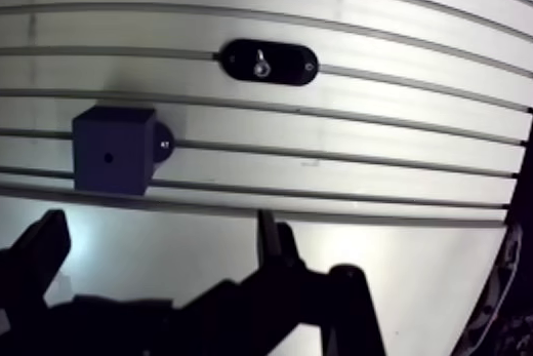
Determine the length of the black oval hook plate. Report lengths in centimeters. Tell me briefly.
close to 10.8 cm
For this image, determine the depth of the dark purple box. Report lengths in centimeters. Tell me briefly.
That's 36.9 cm.
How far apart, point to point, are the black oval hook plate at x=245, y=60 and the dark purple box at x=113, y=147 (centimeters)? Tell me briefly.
I get 16.3 cm.
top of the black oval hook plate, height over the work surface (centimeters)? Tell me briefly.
It reaches 2.8 cm.
